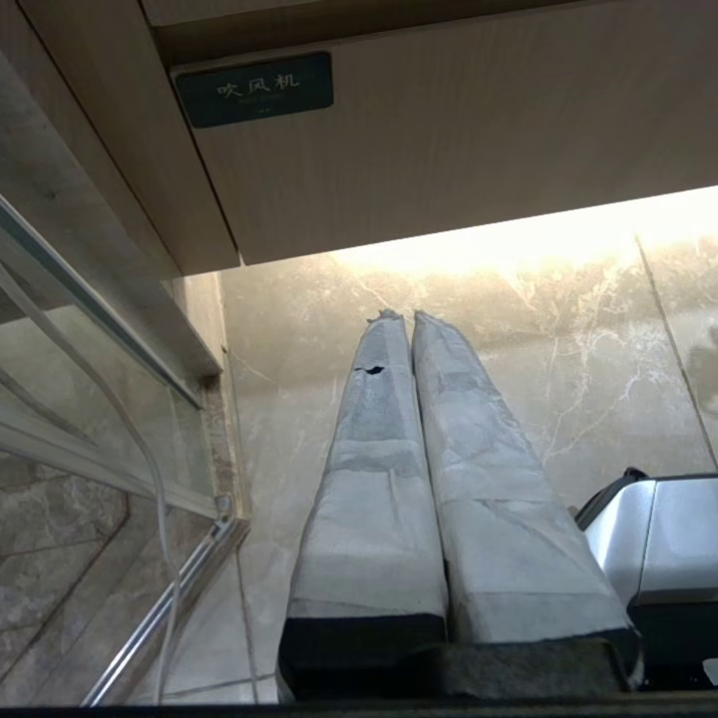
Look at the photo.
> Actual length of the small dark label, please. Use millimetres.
Probably 90mm.
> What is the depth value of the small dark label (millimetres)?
376mm.
